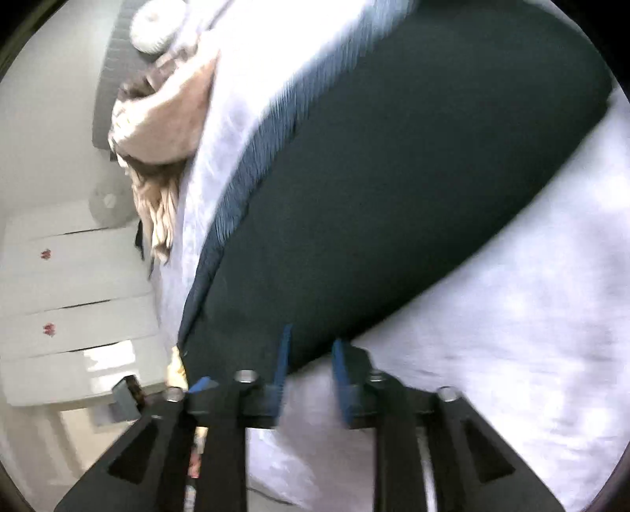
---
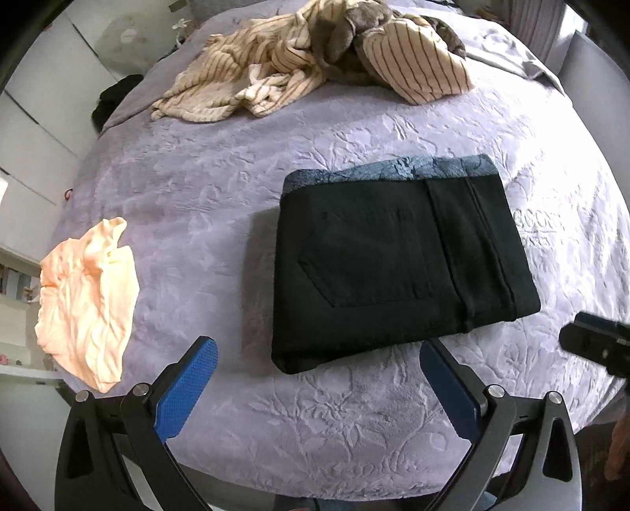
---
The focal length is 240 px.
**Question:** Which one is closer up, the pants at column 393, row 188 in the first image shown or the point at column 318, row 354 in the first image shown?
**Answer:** That would be the pants at column 393, row 188 in the first image shown.

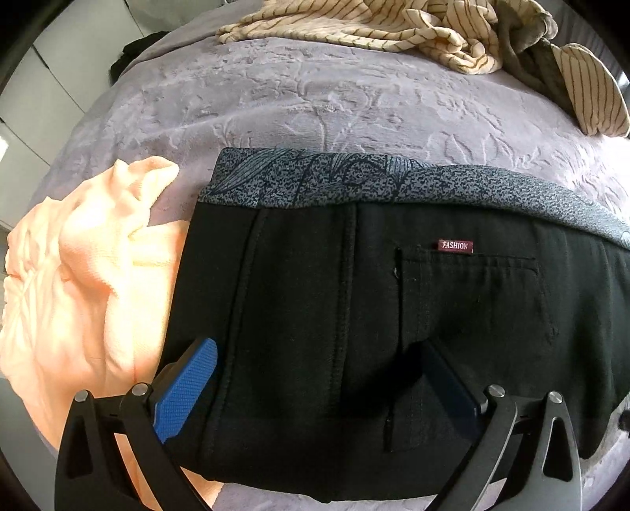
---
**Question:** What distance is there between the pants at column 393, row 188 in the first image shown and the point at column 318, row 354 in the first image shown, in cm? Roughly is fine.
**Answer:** Around 9 centimeters, point to point.

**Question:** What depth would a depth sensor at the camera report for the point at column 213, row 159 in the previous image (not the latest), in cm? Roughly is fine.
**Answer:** Around 36 centimeters.

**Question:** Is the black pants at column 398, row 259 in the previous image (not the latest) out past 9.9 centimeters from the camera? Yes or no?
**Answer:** Yes

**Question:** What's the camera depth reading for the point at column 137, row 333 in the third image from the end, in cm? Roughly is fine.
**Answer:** The point at column 137, row 333 in the third image from the end sits about 160 centimeters away.

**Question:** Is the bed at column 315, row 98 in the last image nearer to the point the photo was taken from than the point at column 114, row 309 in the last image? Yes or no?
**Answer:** No

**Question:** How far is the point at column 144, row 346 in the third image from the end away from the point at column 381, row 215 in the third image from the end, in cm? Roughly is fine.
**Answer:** Around 215 centimeters.

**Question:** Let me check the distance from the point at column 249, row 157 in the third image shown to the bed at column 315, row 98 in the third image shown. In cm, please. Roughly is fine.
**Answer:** My estimate is 8 centimeters.

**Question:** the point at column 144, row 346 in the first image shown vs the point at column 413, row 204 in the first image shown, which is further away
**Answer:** The point at column 144, row 346 in the first image shown.

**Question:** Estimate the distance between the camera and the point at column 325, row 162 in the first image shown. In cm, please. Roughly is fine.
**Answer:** Roughly 11 centimeters from the viewpoint.

